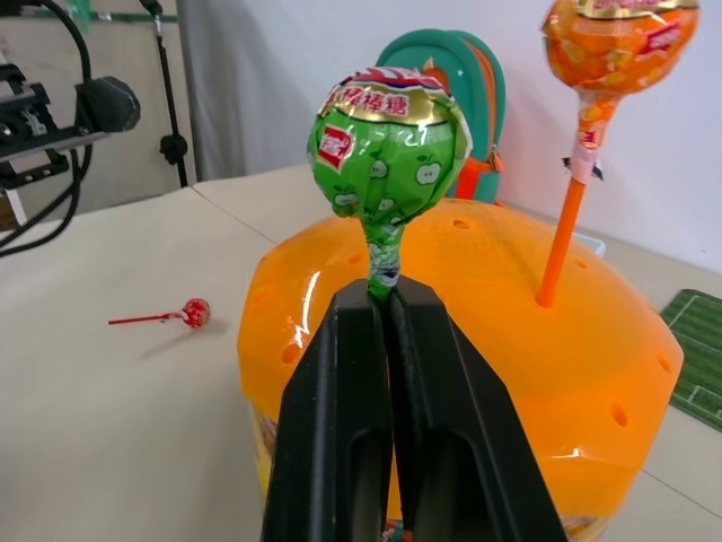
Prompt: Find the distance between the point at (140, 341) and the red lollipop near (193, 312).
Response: roughly 5 centimetres

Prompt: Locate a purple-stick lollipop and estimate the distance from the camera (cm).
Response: no purple-stick lollipop visible

